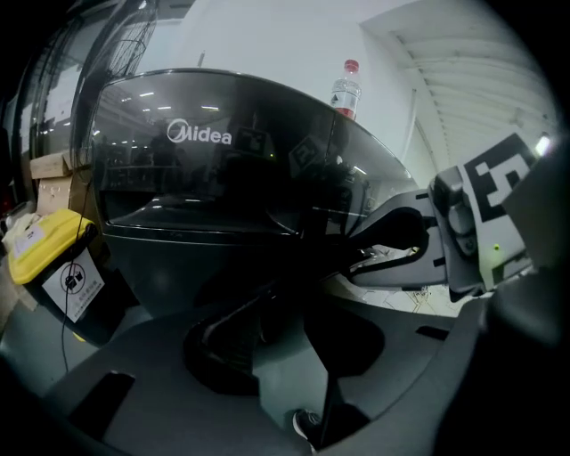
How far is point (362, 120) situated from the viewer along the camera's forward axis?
0.847 m
